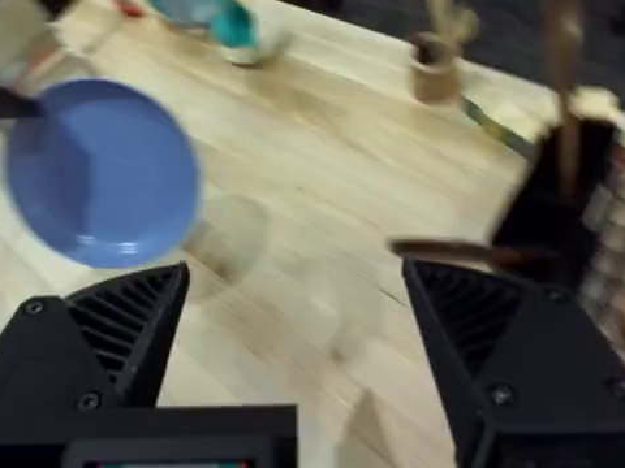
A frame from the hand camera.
### Which of the two, pixel (401, 211) or the plate seen at (102, 169), is further from the camera? Answer in JSON.
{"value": "pixel (401, 211)"}

### Kindly provide the distance between the plate seen at (102, 169) and pixel (198, 130). In centimeters, please. Answer in JSON.
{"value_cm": 25.6}

### How long would a straight line from pixel (266, 200) to pixel (431, 393) be? In centimeters, please. Answer in JSON.
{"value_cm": 29.4}

### Determine the distance from pixel (149, 152) to pixel (401, 211). In centimeters, please. Answer in JSON.
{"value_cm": 28.4}

### Depth reading at pixel (266, 200)? In centimeters, please. Answer in JSON.
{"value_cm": 60.0}

